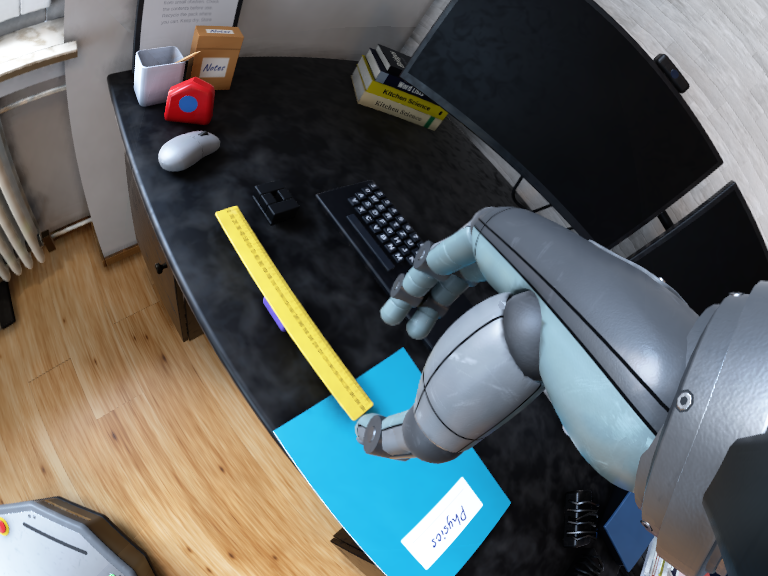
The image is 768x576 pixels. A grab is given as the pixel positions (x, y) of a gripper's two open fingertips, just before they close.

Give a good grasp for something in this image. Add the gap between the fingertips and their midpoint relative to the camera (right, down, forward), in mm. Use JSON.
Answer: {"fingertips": [[153, 153], [196, 175]], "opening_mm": 89, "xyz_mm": [-313, -185, 404]}

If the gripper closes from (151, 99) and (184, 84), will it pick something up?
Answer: No

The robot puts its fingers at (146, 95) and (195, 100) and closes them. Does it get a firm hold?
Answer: No

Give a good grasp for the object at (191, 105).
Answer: [[166, 93], [215, 100]]

